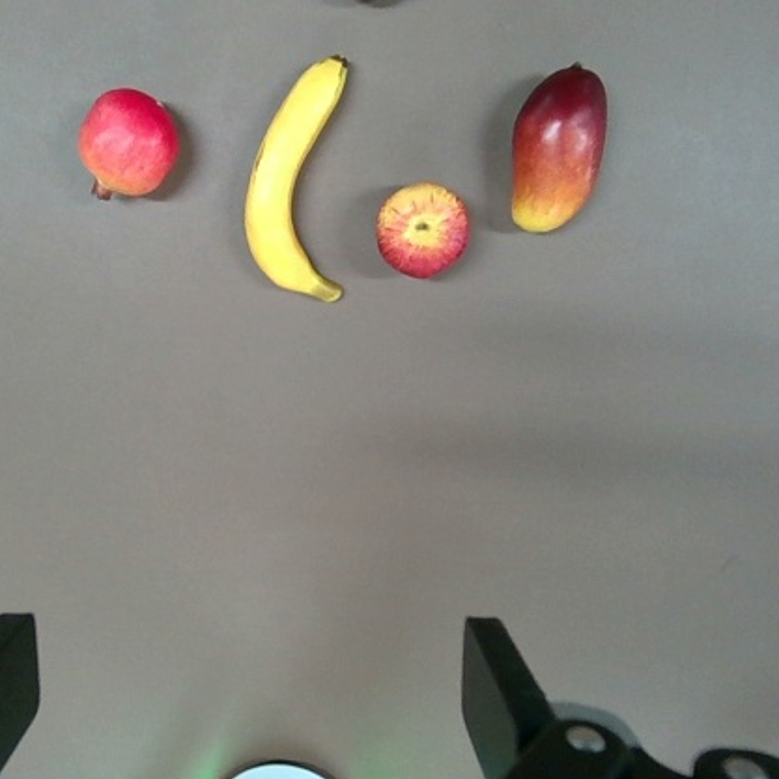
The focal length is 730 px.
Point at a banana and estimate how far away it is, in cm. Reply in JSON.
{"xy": [292, 135], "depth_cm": 56.2}
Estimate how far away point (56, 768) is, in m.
0.758
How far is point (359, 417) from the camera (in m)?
0.648
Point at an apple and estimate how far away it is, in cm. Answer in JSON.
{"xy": [424, 228], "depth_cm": 54.5}
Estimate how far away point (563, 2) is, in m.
0.561
